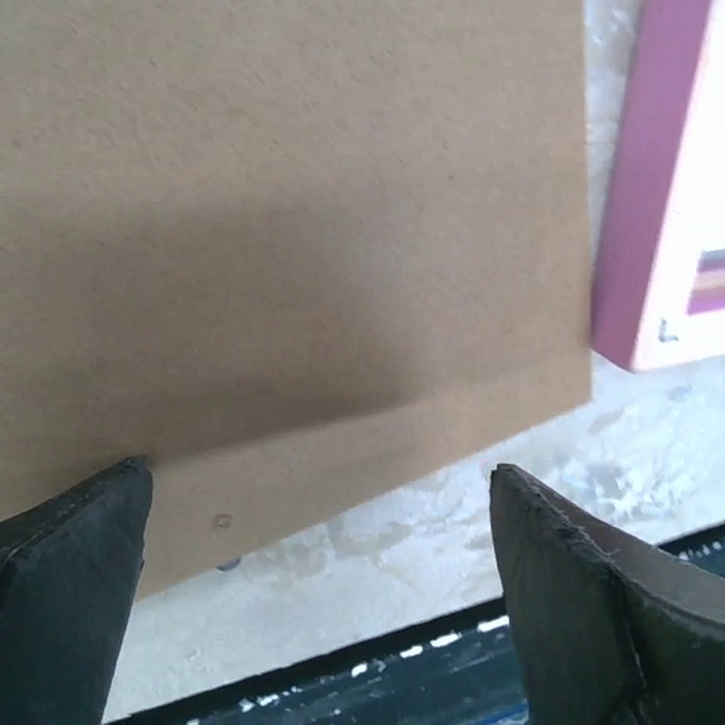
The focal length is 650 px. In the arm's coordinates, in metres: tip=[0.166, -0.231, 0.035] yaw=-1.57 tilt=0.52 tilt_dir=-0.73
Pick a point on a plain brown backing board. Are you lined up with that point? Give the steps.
Plain brown backing board: at (178, 230)
Going straight down, the gripper lands at: (296, 432)
Offset right in the image ≈ -0.024 m
Offset up in the image ≈ 0.054 m
Image right, in the arm's axes = (cos(yaw), sin(yaw)) = (cos(-1.57), sin(-1.57)) = (0.001, -1.000)
Image up, in the arm's axes = (-sin(yaw), cos(yaw)) = (1.000, 0.001)
Move = offset right × image right + offset up × image up = -0.024 × (0.001, -1.000) + 0.054 × (1.000, 0.001) = (0.054, 0.024) m
New position = tip + move = (0.166, -0.231) + (0.054, 0.024) = (0.220, -0.207) m
Distance to move = √(0.054² + 0.024²) = 0.059 m
Lined up (within 0.02 m)? 0.059 ≥ 0.02, so no
